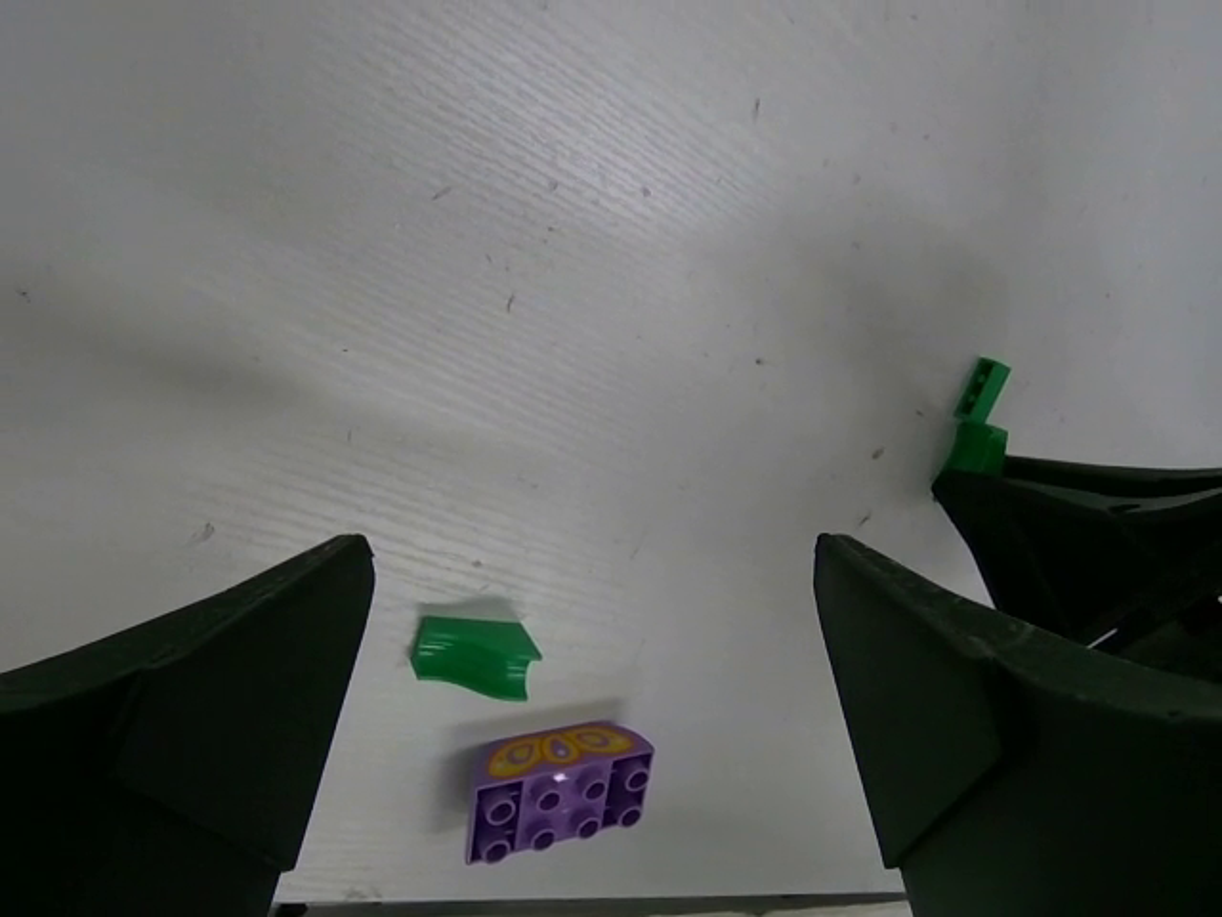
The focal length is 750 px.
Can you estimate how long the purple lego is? 5.9 centimeters
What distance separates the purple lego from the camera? 24.0 centimeters
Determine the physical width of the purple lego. 3.5 centimeters
